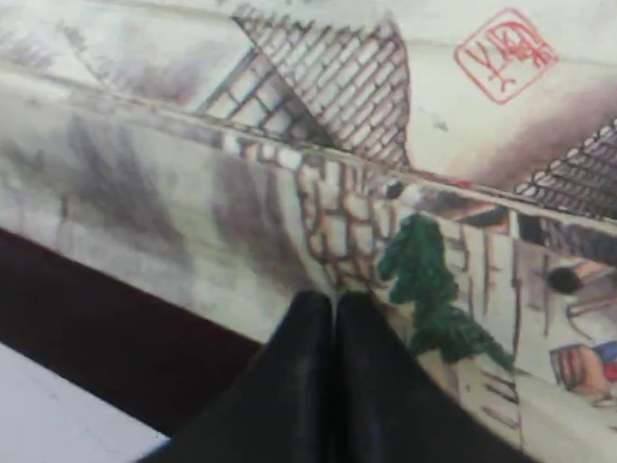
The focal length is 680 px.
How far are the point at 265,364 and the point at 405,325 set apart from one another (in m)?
0.033

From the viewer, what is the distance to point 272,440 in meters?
0.071

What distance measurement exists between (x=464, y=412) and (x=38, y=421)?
0.115m

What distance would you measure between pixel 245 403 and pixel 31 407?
99mm

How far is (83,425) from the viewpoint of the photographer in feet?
0.519

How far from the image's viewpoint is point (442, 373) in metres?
0.114

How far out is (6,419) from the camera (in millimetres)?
161

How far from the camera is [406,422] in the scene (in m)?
0.075

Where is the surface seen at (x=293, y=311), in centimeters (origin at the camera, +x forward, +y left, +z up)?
(10.6, 0.2, -1.2)

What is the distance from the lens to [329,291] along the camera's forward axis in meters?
0.121

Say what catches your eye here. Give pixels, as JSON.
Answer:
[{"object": "guard stick", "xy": [33, 302]}, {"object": "painted leaf", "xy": [424, 267]}]

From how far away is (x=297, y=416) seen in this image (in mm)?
77

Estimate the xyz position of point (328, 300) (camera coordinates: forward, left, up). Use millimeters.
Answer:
(111, -3, -11)

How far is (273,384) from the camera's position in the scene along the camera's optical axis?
0.277ft
